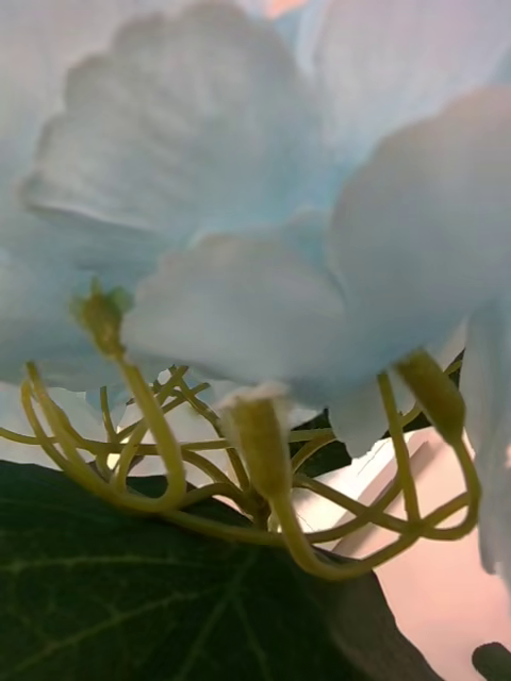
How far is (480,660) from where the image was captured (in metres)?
0.33

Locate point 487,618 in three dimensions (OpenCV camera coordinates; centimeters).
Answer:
(20.4, 23.9, 35.7)

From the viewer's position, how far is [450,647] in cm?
36.3

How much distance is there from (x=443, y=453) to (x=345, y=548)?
175 millimetres

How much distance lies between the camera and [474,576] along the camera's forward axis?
1.270 feet

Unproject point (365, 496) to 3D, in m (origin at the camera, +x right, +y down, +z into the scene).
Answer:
(0.144, 0.192, 0.518)

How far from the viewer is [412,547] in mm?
459

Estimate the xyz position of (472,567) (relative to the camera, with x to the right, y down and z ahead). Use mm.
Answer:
(211, 215, 394)

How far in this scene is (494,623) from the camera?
0.35 metres

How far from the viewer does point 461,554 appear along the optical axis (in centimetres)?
41.1

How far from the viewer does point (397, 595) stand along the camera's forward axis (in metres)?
0.44

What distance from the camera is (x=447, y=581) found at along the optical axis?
15.90 inches

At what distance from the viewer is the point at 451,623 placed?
0.38 meters
